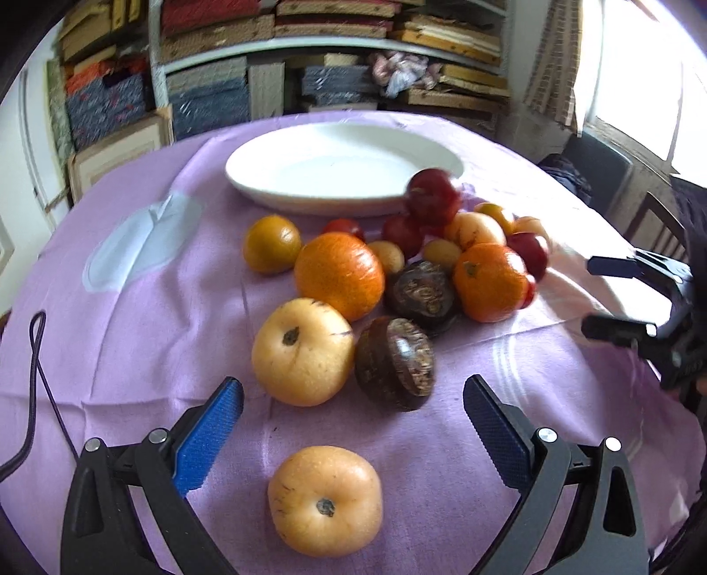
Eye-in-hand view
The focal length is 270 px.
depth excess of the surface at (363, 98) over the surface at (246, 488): 39.8 inches.
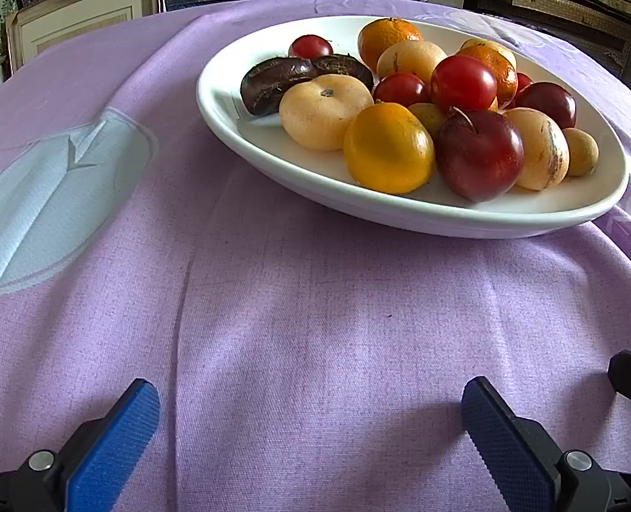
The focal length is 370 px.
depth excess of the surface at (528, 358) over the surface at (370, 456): 0.8 inches.
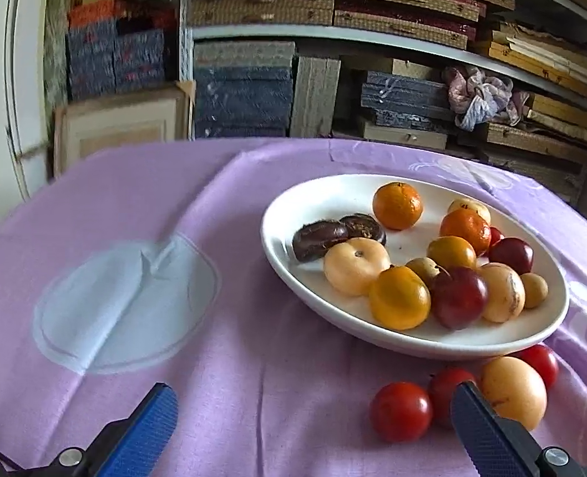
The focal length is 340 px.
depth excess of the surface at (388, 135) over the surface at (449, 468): 46.0 inches.
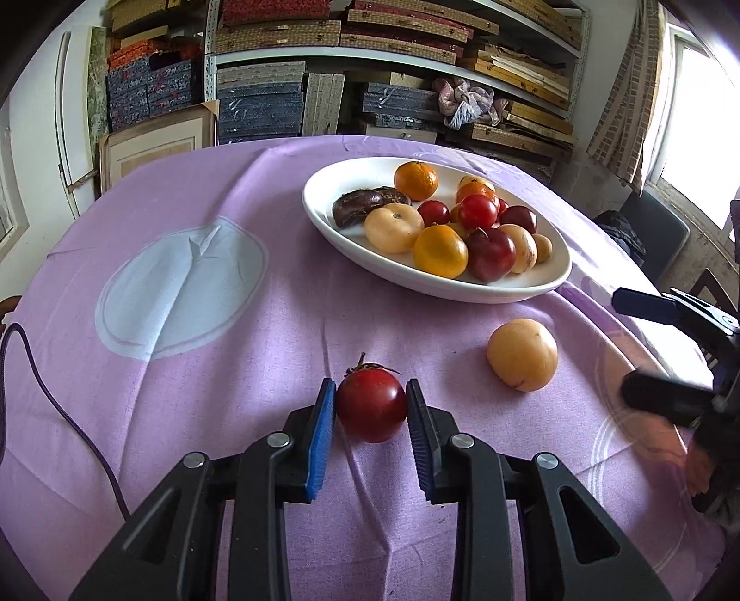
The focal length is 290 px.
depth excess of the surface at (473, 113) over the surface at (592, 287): 30.2 inches.
